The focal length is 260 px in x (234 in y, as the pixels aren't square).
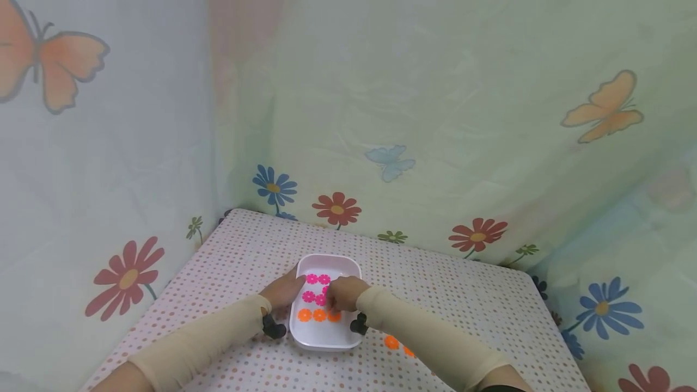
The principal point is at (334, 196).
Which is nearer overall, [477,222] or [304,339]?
[304,339]

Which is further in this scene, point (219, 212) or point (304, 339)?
point (219, 212)

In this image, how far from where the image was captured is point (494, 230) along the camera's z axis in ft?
2.452

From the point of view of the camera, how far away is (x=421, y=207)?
0.741 metres

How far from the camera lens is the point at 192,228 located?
0.690 meters

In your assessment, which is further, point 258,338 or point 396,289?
point 396,289

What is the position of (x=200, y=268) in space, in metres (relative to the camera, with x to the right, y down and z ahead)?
(-0.356, 0.211, 0.686)

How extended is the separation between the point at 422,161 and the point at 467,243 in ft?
1.188

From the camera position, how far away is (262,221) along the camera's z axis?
33.88 inches

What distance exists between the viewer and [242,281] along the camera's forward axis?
67.4 cm

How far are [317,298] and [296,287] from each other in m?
0.099

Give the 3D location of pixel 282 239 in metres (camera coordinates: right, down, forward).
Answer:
(-0.164, 0.147, 0.810)

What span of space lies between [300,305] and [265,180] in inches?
15.99

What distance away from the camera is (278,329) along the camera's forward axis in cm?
53.0

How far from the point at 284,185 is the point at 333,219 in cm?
20.1

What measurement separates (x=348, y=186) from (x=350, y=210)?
0.099 meters

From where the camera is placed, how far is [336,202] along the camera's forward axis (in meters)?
0.786

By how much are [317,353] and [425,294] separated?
33.7 centimetres

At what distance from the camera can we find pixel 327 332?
1.953ft

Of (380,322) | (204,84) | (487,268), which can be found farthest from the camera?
(487,268)

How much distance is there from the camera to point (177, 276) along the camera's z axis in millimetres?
657

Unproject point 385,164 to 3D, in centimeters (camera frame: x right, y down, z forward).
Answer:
(12.9, -9.2, 65.5)

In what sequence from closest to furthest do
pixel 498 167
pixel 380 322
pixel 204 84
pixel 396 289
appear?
pixel 380 322 < pixel 204 84 < pixel 498 167 < pixel 396 289
